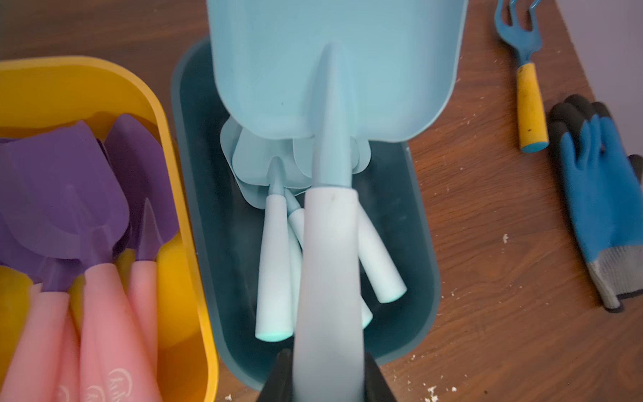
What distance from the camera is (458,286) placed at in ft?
0.85

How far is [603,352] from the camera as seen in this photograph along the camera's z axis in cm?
28.6

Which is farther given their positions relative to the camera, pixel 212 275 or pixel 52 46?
pixel 52 46

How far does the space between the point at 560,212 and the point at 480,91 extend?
0.18 m

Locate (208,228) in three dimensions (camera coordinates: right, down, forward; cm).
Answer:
(-7.9, 1.9, 16.7)

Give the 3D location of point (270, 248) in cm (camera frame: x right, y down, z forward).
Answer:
(-3.6, 3.2, 16.8)

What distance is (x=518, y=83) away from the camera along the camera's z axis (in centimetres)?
31.2

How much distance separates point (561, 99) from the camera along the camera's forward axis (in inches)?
12.98

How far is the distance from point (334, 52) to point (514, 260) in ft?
1.03

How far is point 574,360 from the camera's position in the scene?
0.907 feet

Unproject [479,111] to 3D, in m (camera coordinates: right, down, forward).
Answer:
(0.192, -0.101, 0.294)

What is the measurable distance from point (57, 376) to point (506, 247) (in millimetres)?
413

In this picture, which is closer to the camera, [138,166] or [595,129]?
[138,166]

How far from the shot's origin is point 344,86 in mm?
93

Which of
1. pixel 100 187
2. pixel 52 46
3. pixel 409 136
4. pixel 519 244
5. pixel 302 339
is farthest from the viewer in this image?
pixel 519 244

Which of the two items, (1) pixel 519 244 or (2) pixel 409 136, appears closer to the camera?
(2) pixel 409 136

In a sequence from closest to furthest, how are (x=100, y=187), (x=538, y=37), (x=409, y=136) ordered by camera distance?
(x=409, y=136), (x=100, y=187), (x=538, y=37)

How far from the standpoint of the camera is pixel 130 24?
9.42 inches

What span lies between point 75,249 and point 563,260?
1.618ft

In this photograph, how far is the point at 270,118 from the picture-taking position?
10.3 cm

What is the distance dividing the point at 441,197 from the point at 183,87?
0.26m

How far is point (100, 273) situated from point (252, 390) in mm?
146

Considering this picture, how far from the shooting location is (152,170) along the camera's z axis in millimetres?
192
